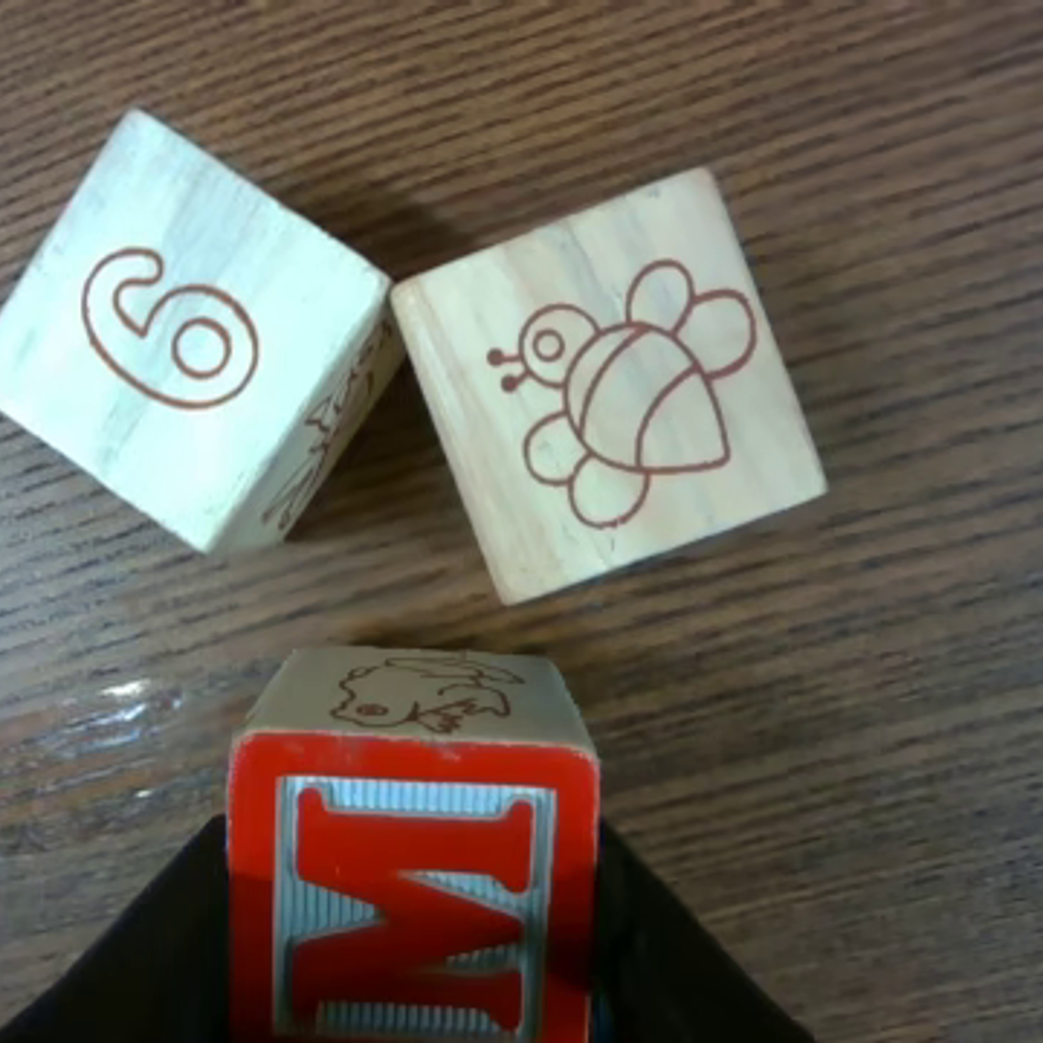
In this photo, the way the bee cube near (609, 383) must go, left or right, to reach the red-M cube near (418, 827) is left.
the on-screen vertical direction for getting the bee cube near (609, 383) to the red-M cube near (418, 827) is down
